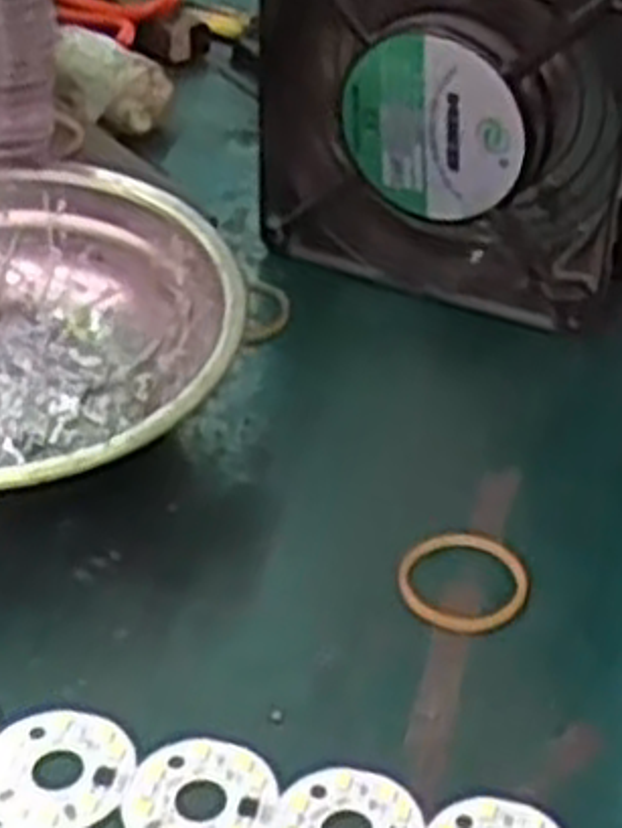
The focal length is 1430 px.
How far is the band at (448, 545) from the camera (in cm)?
35.5
